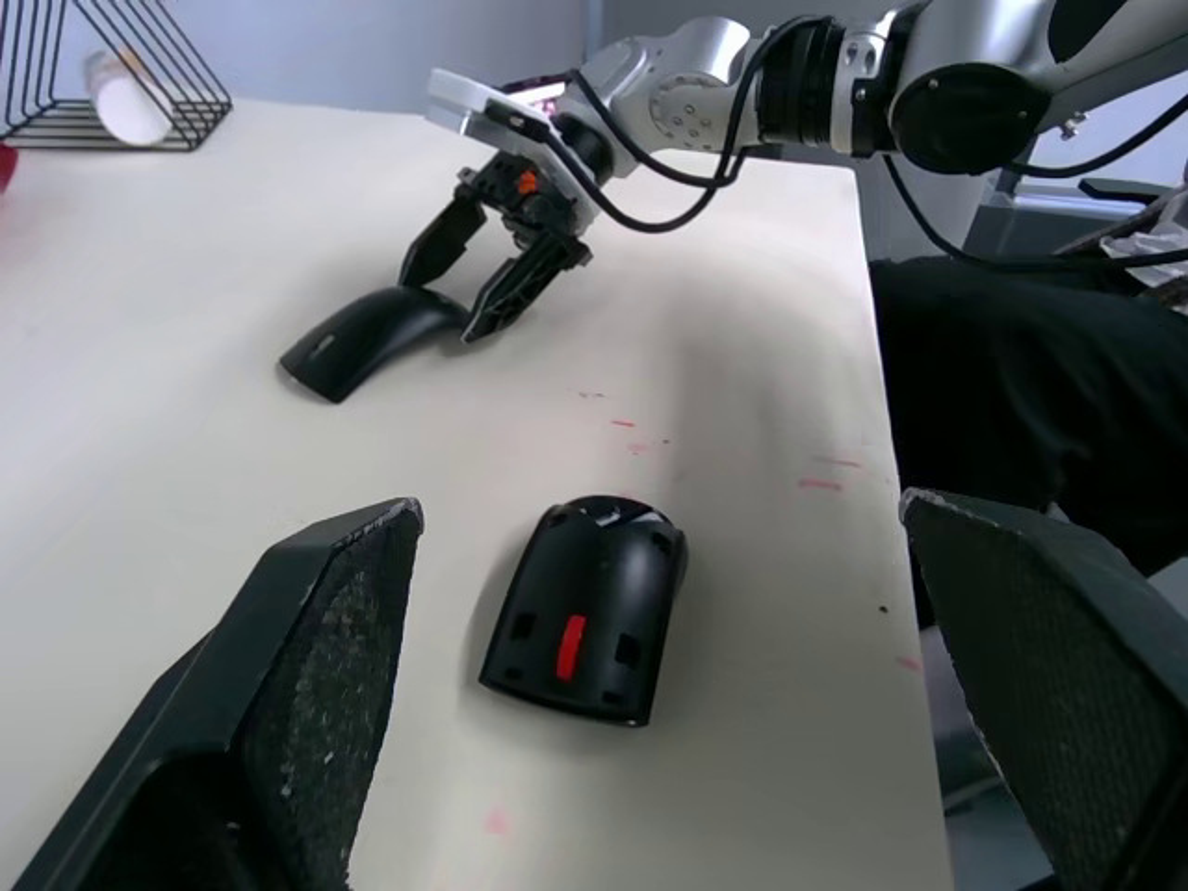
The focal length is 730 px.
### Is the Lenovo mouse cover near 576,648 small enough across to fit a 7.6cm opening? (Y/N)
Y

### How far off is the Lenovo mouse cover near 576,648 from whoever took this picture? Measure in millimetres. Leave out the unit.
239

